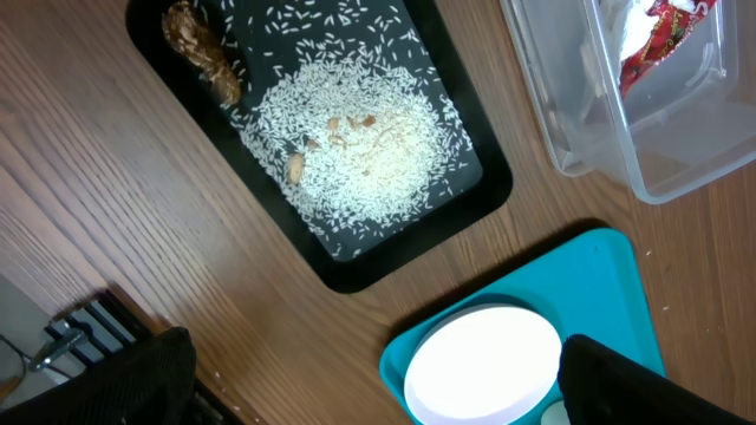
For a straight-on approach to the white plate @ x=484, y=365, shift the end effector 124 millimeters to the right and 287 millimeters down.
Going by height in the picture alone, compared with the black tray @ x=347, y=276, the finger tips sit lower.
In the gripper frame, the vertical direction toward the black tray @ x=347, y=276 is down.
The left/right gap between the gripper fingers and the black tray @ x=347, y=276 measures 31 millimeters to the left.
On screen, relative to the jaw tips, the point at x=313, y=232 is higher.
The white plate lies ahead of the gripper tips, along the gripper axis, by 256 millimeters.
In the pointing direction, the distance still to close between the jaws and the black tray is 236 millimeters.
